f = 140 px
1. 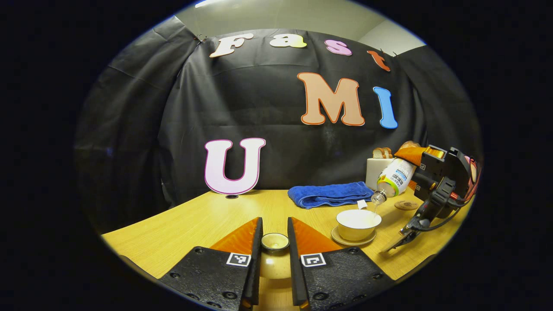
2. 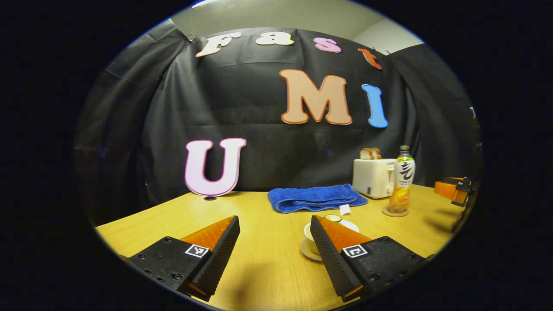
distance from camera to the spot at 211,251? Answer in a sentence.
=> It's 0.067 m away.
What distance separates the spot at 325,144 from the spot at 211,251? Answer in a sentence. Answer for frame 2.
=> I get 0.612 m.
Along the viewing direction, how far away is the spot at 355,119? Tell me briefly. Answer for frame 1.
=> Depth: 0.590 m.
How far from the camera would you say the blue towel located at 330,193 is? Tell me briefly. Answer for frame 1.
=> 0.452 m, roughly.
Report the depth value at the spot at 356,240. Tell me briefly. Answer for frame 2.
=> Around 0.076 m.
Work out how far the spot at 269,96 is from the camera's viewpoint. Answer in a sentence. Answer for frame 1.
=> Its depth is about 0.595 m.
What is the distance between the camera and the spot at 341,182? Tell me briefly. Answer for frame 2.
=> About 0.609 m from the camera.
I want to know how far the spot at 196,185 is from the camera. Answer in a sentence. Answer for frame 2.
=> It's about 0.498 m away.
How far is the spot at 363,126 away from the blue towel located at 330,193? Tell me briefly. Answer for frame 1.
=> Best guess: 0.439 m.
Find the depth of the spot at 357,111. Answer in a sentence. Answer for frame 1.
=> I'd estimate 0.587 m.
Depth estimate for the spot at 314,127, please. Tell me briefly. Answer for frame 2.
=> 0.588 m, roughly.
